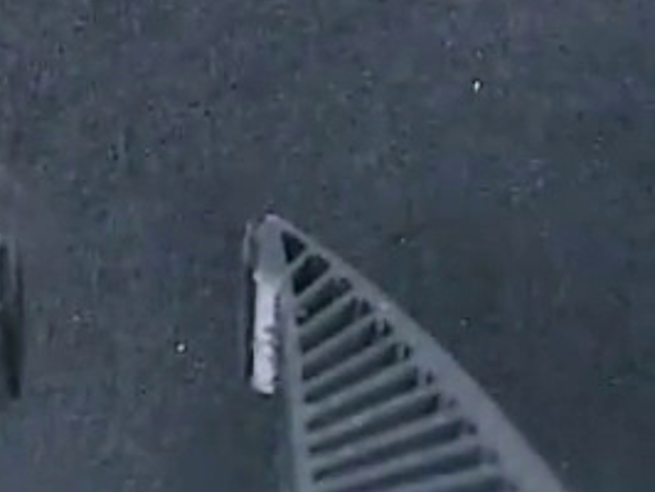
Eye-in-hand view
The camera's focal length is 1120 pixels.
point (240, 75) camera depth ... 211mm
point (326, 109) distance from lens ... 213mm
point (240, 104) depth ... 209mm
point (382, 220) range from camera ... 208mm
depth at point (550, 333) ... 209mm
